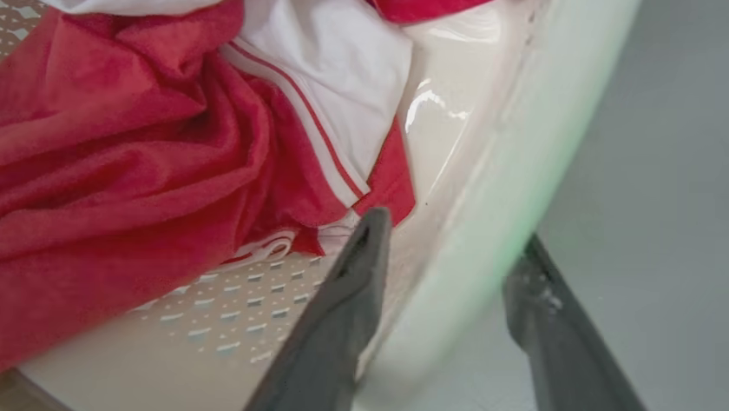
### The spot at (297, 64) — depth?
Approx. 21.4 centimeters.

### Compute the norm of the vector from the spot at (605, 312) to the spot at (297, 64).
Approx. 20.1 centimeters.

### How distant is the spot at (353, 186) from the spot at (172, 47)?
Approx. 10.0 centimeters.

### Let me know the depth of the spot at (172, 47).
Approx. 20.0 centimeters.

### If I'm looking through this camera, how far away is the spot at (632, 287)?
Approx. 20.5 centimeters.

### In three-dimensional space, how far apart are the spot at (673, 31) and the spot at (714, 303)?
Approx. 14.2 centimeters.

